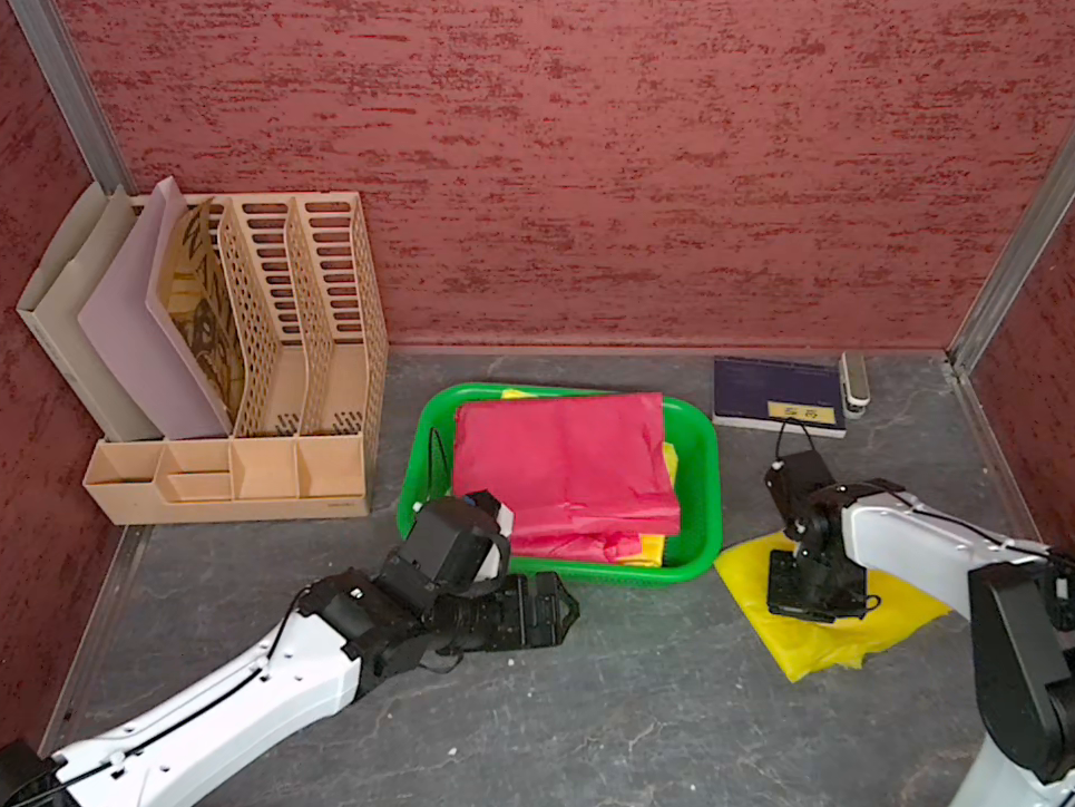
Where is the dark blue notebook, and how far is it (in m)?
(769, 397), 1.162 m
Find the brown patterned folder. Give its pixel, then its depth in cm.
(199, 293), 101.4 cm
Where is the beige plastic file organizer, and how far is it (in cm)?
(302, 362), 118.0 cm
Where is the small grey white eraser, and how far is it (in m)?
(851, 405), 1.142 m
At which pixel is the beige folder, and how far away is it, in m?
(51, 307), 0.855 m
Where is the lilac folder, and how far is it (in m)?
(129, 323), 0.919 m
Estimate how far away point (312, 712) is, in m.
0.538
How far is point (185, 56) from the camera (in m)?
0.917
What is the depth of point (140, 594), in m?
0.979
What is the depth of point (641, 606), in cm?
97.1
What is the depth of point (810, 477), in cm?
81.2
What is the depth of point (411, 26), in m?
0.883
